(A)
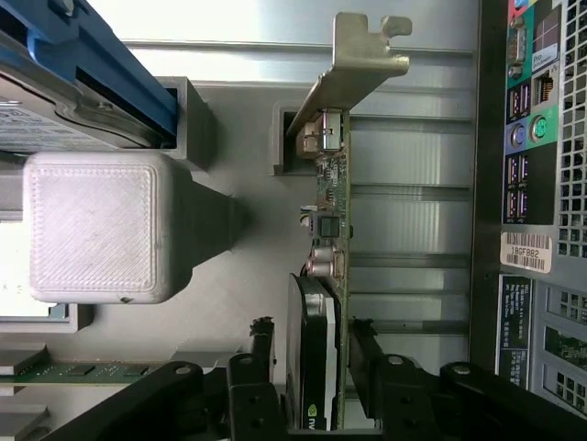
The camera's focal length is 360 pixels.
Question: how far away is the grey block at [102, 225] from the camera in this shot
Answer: Maybe 6.4 centimetres.

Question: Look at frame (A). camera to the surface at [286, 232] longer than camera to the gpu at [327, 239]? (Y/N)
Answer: Y

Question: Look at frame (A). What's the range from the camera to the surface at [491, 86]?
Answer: Close to 19.3 centimetres.

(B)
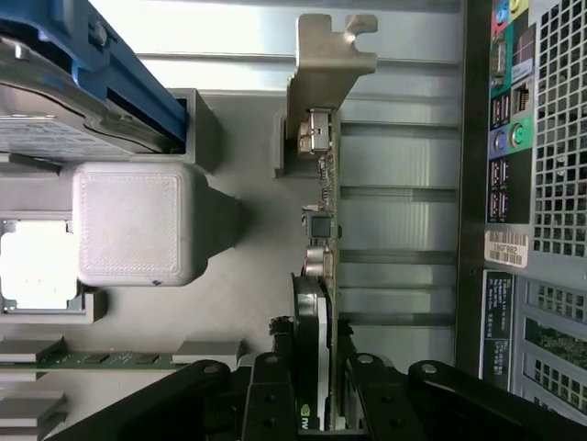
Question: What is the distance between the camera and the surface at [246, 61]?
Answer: The surface at [246, 61] sits about 22.5 centimetres away.

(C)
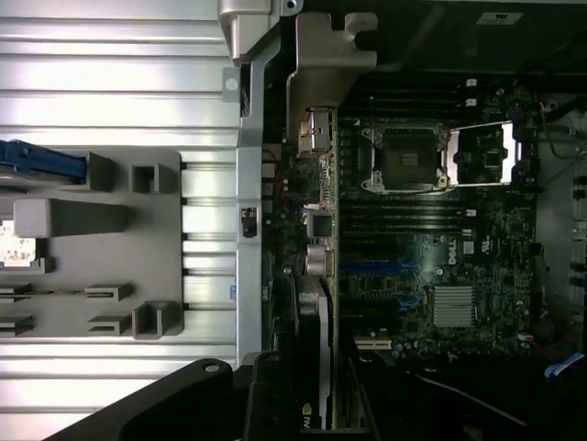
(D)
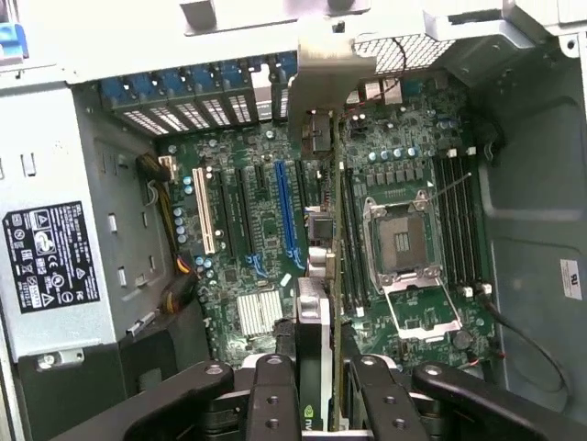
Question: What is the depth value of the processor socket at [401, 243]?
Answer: The camera is 38.1 centimetres from the processor socket at [401, 243].

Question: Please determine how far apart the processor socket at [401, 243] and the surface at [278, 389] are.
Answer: Around 31.6 centimetres.

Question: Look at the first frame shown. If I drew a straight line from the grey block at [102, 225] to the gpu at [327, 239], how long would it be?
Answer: It comes to 8.6 centimetres.

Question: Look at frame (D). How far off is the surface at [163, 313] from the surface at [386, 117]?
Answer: I get 28.9 centimetres.

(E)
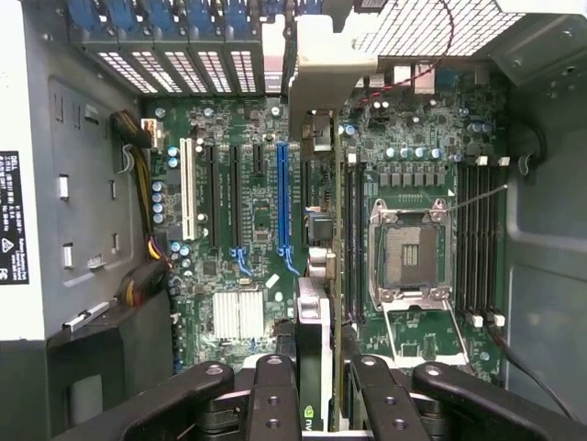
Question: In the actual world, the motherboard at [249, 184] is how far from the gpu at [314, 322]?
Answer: Roughly 21.3 centimetres in a straight line.

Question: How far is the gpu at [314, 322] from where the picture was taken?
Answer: That's 12.6 centimetres.

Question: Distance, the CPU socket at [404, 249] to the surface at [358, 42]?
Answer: roughly 17.8 centimetres

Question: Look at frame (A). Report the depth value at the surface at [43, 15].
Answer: That's 7.4 centimetres.

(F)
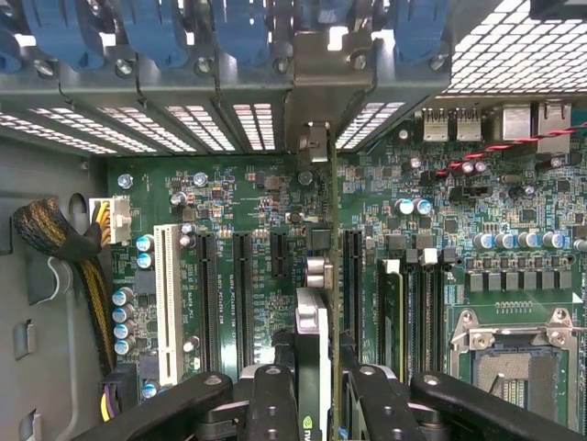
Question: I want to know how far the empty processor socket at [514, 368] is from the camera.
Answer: Somewhere near 21.0 centimetres.

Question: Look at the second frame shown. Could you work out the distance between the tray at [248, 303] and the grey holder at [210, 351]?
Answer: The distance is about 3.5 centimetres.

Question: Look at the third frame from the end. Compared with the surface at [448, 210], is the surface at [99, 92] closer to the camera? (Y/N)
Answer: Y

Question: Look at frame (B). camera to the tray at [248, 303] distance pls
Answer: The camera is 22.3 centimetres from the tray at [248, 303].

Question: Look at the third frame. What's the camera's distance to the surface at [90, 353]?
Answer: 41.3 centimetres, roughly.

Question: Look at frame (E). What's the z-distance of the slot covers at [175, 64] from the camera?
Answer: Roughly 24.2 centimetres from the viewpoint.

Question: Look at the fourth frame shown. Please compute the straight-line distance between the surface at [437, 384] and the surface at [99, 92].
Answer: Around 27.6 centimetres.

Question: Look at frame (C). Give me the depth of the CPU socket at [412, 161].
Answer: Maybe 38.9 centimetres.

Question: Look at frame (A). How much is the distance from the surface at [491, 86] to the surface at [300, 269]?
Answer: Best guess: 14.4 centimetres.

